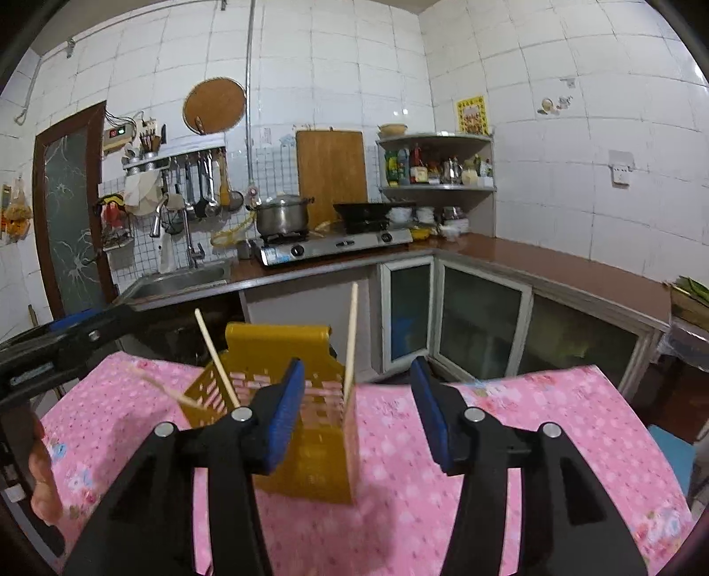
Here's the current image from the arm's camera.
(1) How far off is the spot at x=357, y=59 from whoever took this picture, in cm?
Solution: 135.5 cm.
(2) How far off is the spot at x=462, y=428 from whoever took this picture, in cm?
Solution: 7.2 cm.
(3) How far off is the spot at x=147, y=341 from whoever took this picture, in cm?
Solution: 98.6 cm.
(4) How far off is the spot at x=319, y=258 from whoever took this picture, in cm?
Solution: 113.9 cm.
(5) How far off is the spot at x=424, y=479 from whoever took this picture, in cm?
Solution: 23.6 cm.
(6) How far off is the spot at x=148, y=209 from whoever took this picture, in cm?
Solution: 103.3 cm.
